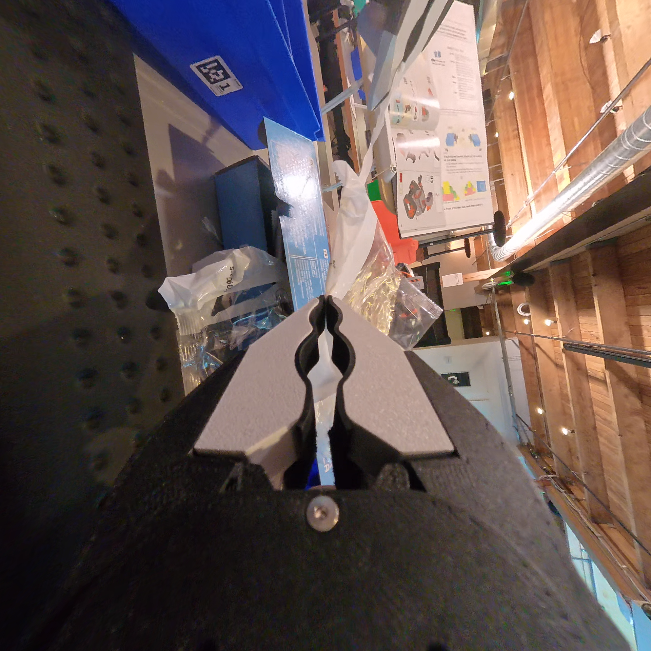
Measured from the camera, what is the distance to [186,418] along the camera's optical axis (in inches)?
2.79

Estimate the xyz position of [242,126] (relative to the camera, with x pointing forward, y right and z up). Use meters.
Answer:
(0.326, -0.098, 0.237)

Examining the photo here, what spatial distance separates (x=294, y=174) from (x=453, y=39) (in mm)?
602

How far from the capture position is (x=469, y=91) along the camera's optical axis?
22.65 inches

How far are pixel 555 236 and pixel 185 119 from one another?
3.910m

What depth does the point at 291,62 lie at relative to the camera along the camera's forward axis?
0.236 m

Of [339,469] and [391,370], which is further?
[339,469]

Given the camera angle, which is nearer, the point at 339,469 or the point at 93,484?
the point at 93,484

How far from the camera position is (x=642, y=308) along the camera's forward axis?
3334 mm

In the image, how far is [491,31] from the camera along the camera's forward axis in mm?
4959

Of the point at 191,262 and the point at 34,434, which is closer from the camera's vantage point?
the point at 34,434

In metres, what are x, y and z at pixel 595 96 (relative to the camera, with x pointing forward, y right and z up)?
(3.513, 3.469, 2.946)

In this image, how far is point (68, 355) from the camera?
13.6cm

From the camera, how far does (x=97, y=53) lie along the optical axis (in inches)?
6.83

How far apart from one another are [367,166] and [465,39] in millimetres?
641

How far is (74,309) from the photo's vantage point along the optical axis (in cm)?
14.1

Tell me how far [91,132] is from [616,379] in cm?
542.5

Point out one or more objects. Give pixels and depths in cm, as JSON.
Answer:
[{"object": "black perforated mat", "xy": [70, 176], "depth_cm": 14.8}, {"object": "plank wall", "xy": [563, 317], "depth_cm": 480.4}, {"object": "silver duct", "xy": [589, 182], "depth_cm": 275.6}]
